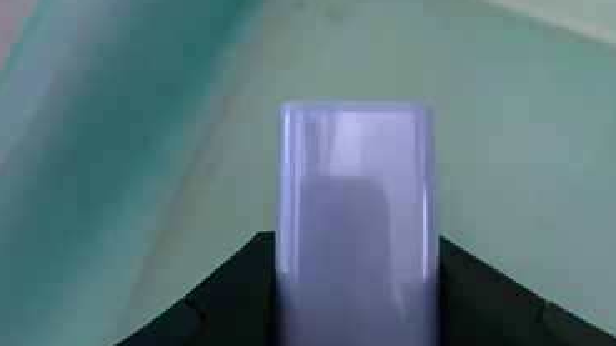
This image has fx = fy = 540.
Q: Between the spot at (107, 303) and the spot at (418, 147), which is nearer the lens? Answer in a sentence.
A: Of the spot at (107, 303) and the spot at (418, 147), the one nearer the lens is the spot at (418, 147).
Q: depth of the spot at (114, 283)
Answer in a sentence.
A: The spot at (114, 283) has a depth from the camera of 132 millimeters.
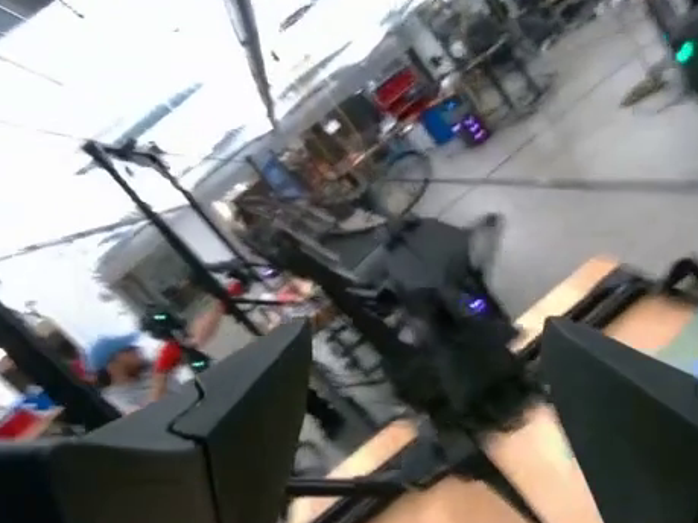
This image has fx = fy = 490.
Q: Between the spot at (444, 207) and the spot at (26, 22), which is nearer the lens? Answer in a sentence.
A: Of the spot at (444, 207) and the spot at (26, 22), the one nearer the lens is the spot at (26, 22).
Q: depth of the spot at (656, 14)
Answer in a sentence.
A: The spot at (656, 14) has a depth from the camera of 3121 millimeters.
